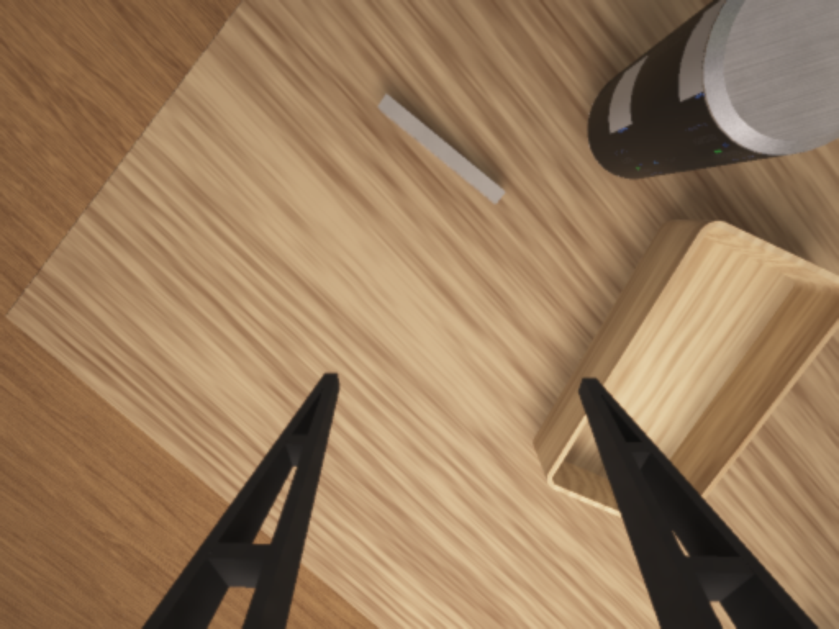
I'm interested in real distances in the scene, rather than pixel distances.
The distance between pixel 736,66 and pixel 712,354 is 8.4 in.
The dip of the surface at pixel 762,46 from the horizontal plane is 0°.
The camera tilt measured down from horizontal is 75°.
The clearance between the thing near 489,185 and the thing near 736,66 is 2.3 in.
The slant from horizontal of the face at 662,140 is 90°.
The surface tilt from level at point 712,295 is 0°.
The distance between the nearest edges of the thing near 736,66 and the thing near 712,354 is 1.3 in.
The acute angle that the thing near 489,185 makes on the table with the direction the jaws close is 37°.
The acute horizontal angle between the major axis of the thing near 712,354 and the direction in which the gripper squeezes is 67°.
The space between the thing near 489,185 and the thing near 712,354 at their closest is 4.2 in.
